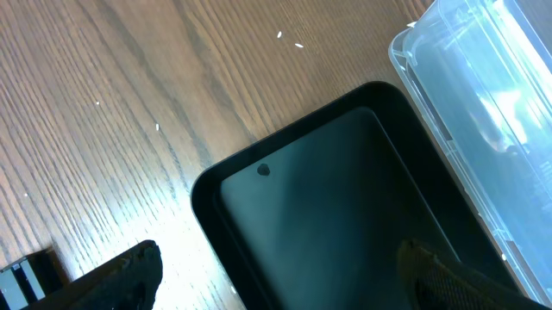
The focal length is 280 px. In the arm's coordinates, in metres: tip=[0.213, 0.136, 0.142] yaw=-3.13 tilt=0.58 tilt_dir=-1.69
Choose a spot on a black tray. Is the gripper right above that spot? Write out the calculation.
Black tray: at (311, 203)
Going straight down, the gripper lands at: (261, 213)
Offset right in the picture ≈ 0.044 m
Offset up in the picture ≈ 0.009 m
Picture right, in the arm's axes = (cos(yaw), sin(yaw)) = (cos(-3.13), sin(-3.13)) = (-1.000, -0.012)
Picture up, in the arm's axes = (-sin(yaw), cos(yaw)) = (0.012, -1.000)
Move = offset right × picture right + offset up × picture up = 0.044 × (-1.000, -0.012) + 0.009 × (0.012, -1.000) = (-0.044, -0.010) m
Target = tip + move = (0.213, 0.136) + (-0.044, -0.010) = (0.169, 0.126) m
Distance to move = √((-0.044)² + (-0.010)²) = 0.045 m
Lined up (within 0.02 m)? 0.045 ≥ 0.02, so no
